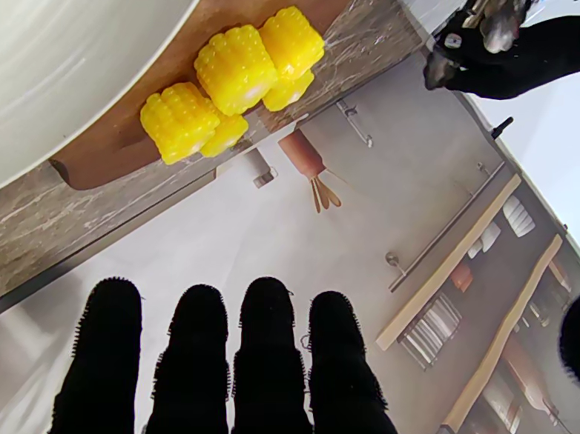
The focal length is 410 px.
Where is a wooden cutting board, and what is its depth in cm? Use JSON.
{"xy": [111, 150], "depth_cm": 28.6}
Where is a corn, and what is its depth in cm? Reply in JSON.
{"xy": [236, 72], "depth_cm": 24.4}
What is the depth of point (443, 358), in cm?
89.2
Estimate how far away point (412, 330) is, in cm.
87.1
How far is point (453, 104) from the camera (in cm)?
115.0
